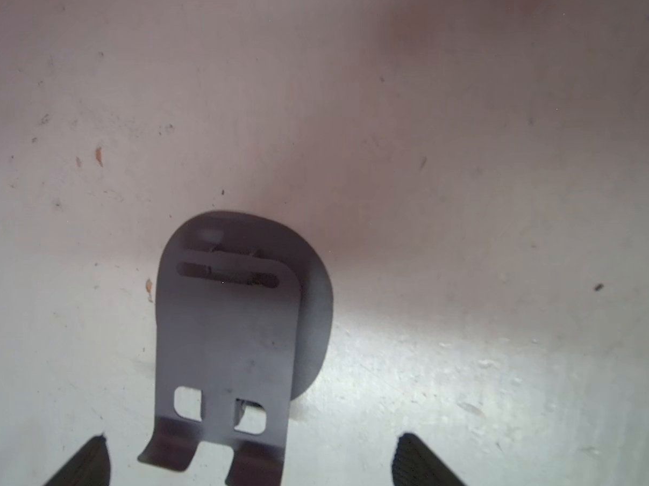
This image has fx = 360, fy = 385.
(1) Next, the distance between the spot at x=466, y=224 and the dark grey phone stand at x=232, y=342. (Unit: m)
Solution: 0.098
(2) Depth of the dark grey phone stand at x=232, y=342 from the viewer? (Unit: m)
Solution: 0.142
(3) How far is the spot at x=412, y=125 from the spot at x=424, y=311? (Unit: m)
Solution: 0.066
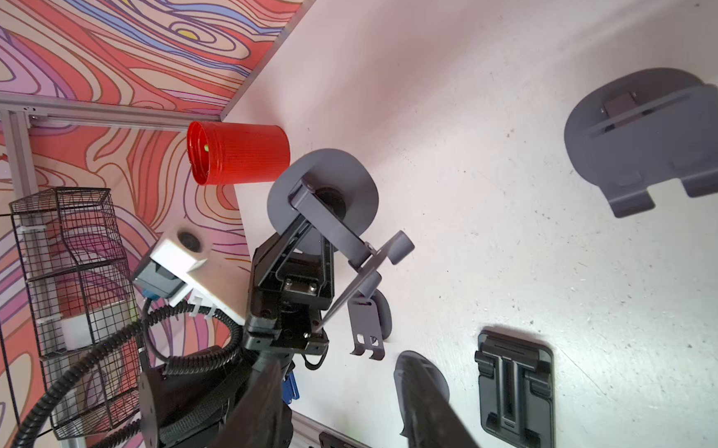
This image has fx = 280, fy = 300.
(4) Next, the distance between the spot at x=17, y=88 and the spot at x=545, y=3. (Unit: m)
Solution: 0.856
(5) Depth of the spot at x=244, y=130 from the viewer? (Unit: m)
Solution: 0.477
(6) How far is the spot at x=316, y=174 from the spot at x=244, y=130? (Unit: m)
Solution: 0.346
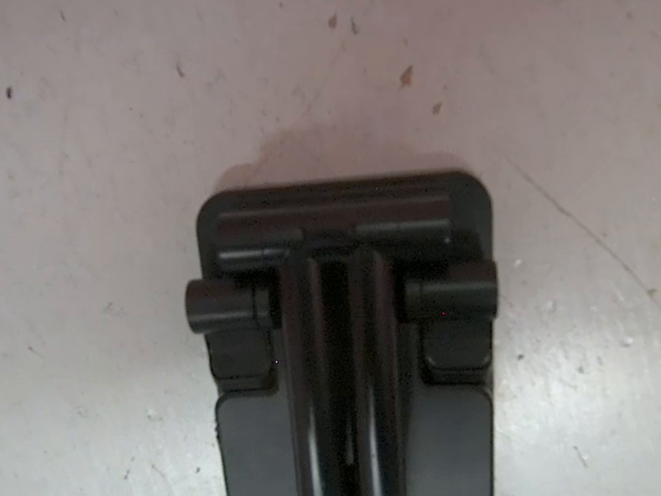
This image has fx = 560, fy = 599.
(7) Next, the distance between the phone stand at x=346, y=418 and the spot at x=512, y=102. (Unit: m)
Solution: 0.078
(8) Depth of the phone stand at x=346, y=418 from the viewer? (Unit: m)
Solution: 0.127
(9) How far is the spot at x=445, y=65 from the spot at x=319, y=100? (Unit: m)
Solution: 0.030
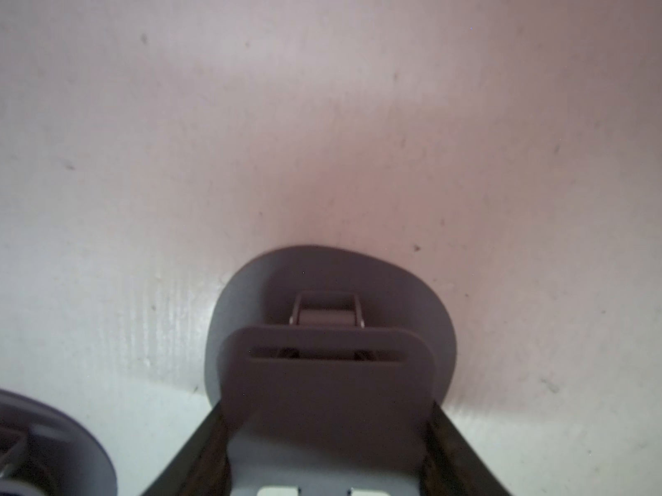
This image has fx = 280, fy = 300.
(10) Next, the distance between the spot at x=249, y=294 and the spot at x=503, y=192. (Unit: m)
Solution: 0.082
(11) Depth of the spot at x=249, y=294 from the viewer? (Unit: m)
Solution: 0.088
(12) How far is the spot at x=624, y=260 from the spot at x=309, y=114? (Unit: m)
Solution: 0.104
